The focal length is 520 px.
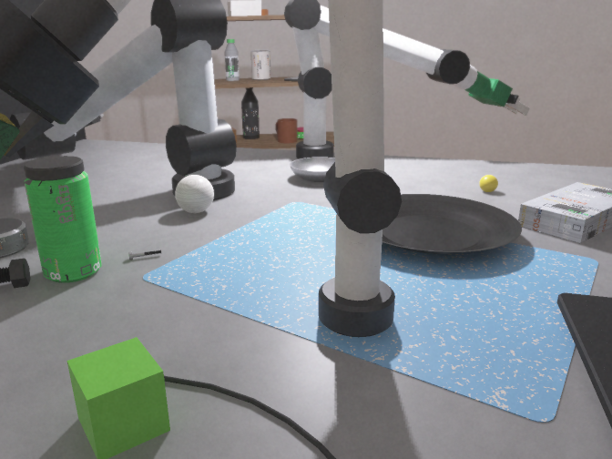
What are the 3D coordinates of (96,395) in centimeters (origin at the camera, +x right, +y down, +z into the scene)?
(-14.8, 11.7, 35.6)

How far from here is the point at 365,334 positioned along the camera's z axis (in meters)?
0.52

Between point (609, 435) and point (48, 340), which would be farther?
point (48, 340)

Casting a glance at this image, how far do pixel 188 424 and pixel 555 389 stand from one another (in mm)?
312

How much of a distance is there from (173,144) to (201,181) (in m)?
0.13

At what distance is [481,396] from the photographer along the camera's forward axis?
44.8cm

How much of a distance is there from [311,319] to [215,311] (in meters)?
0.11

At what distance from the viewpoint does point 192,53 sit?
2.874 feet

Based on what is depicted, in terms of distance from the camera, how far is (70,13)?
41.7cm

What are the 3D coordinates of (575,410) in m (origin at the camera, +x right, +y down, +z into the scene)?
(0.218, 0.147, 0.436)

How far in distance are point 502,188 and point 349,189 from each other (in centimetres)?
63.8

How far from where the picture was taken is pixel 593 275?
0.66 m

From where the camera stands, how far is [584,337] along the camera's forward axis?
1.682 ft

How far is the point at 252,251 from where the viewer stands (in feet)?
2.39

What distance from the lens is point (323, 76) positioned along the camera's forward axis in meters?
1.16

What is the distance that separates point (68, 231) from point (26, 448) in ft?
0.96

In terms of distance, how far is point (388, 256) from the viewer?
0.71 metres

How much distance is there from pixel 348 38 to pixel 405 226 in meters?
0.42

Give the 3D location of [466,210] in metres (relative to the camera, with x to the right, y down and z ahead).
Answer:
(0.256, -0.030, 0.848)
